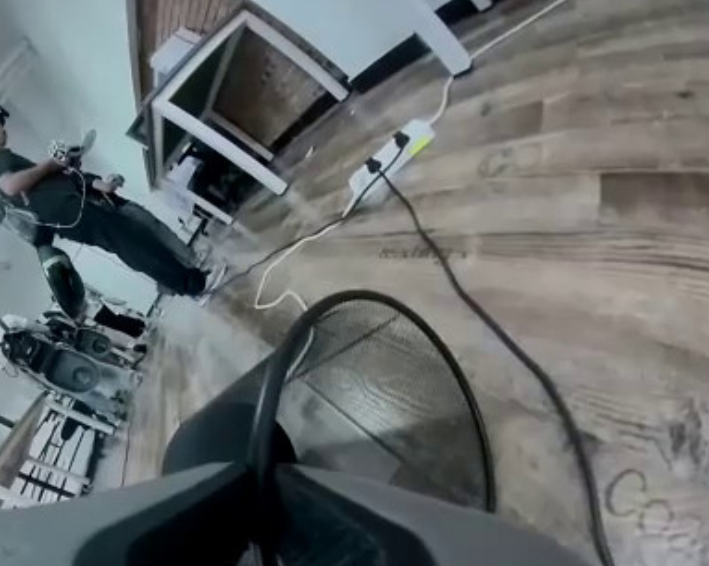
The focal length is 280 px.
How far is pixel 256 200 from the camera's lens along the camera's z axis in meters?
1.876

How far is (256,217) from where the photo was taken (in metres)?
1.533

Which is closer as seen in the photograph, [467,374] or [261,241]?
[467,374]

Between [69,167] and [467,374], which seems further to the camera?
[69,167]

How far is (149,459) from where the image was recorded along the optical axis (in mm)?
745

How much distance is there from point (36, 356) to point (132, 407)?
0.955 meters

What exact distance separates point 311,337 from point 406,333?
205 mm

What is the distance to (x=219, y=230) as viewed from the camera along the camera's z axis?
2.616 meters

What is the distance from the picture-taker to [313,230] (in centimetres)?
81.4

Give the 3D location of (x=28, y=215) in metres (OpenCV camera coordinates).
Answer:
(-1.556, -0.438, 0.793)

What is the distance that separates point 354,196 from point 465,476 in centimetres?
62.2

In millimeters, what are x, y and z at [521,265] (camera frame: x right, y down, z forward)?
(197, -24, 333)

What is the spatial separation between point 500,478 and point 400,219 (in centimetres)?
44.2

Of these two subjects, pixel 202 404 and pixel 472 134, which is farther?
pixel 202 404

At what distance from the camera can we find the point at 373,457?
0.300 m

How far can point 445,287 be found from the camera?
39.2 cm

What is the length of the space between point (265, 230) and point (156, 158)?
112.1cm

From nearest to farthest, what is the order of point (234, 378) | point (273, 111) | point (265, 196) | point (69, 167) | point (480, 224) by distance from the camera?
point (480, 224)
point (234, 378)
point (69, 167)
point (265, 196)
point (273, 111)

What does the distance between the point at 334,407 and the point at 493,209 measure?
0.364 meters

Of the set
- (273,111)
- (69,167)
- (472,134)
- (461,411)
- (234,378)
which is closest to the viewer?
(461,411)

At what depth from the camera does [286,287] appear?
0.733 m

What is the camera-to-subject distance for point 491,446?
0.782 feet

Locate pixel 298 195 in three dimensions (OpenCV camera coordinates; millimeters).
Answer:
(-216, -370, 1148)
